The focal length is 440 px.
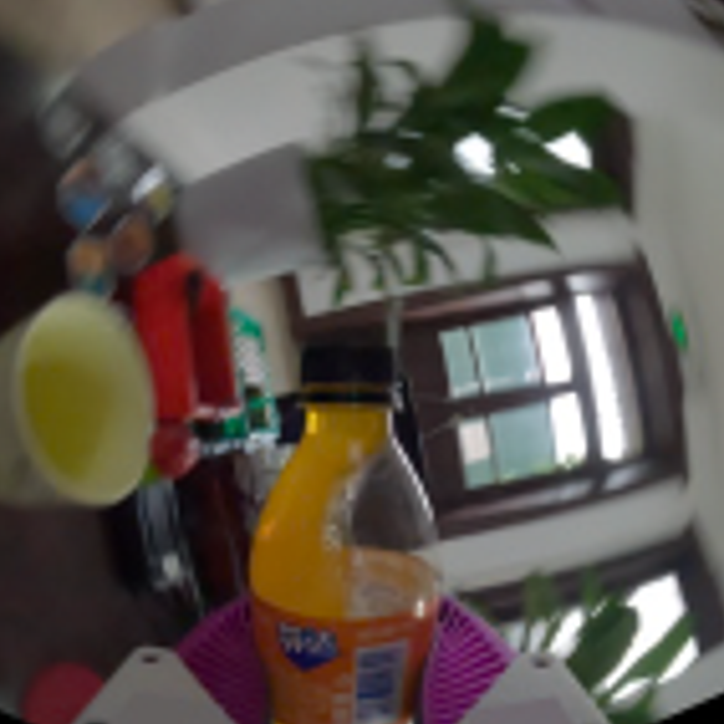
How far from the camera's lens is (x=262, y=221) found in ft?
1.50

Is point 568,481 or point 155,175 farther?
point 568,481

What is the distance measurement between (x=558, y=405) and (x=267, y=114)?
312.7 centimetres

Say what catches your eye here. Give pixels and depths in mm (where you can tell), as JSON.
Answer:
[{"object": "dark-framed window", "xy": [537, 379]}, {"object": "green potted plant", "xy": [471, 130], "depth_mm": 439}, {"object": "yellow cup", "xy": [58, 395]}]

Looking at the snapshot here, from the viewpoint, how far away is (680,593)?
97.39 inches

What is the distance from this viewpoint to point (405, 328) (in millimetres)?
3654

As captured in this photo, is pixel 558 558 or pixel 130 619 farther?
pixel 558 558

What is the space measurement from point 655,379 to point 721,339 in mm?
742

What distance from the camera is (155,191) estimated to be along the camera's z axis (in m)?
0.43

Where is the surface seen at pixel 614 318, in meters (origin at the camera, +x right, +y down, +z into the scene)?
(2.194, -0.430, 3.426)

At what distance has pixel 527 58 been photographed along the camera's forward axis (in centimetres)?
44.6

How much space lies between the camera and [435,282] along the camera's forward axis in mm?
3372

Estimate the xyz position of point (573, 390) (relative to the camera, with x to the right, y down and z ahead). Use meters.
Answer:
(1.759, 0.195, 3.407)

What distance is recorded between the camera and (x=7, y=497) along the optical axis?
0.489 ft

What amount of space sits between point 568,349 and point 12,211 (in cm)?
378.1

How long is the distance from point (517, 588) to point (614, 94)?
3.17 meters

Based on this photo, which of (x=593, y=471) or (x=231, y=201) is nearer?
(x=231, y=201)

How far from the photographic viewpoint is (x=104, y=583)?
0.784ft
